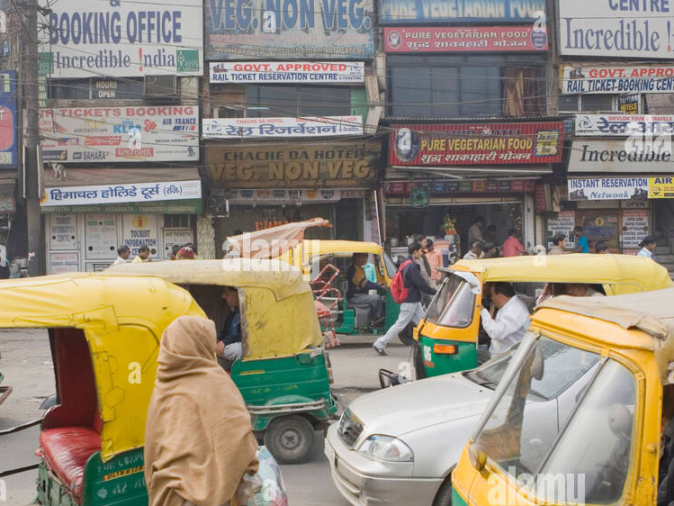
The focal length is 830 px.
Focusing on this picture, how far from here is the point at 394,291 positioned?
12.8 meters

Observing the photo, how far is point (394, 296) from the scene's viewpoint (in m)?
12.8

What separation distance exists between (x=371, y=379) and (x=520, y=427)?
8.51 meters

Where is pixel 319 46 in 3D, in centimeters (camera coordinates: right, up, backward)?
(-50, 544, -2235)

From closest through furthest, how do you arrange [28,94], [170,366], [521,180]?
[170,366] → [28,94] → [521,180]

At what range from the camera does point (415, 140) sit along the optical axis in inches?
862

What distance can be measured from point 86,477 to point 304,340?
4079 mm

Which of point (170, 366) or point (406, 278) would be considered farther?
point (406, 278)

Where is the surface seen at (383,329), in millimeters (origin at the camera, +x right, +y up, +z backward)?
(864, -1446, -15633)

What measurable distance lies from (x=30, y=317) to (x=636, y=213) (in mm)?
22635

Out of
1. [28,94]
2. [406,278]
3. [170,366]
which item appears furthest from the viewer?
[28,94]

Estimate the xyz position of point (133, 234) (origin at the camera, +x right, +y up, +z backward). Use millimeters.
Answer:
(-5379, 490, -21700)

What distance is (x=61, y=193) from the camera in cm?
2060

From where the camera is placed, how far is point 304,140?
21.9m

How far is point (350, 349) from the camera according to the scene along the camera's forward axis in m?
14.9

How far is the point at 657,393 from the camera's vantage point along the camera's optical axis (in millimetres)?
2924

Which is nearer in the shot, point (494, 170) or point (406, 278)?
point (406, 278)

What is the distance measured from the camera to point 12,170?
69.6ft

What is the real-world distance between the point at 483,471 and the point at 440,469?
1.80 meters

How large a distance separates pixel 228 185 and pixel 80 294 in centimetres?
1791

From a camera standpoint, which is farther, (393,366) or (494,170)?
(494,170)

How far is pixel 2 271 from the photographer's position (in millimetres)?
19183

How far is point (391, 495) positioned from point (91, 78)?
18.5 meters
